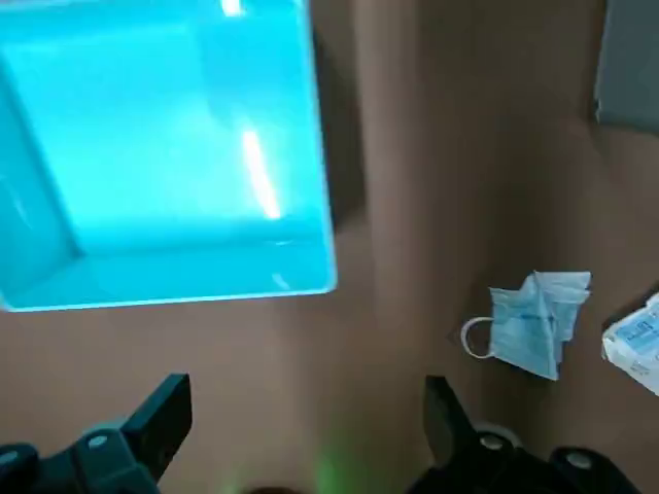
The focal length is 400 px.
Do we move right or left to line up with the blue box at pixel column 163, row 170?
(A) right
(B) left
(B) left
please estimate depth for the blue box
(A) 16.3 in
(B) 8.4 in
(A) 16.3 in
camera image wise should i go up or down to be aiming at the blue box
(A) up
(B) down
(A) up
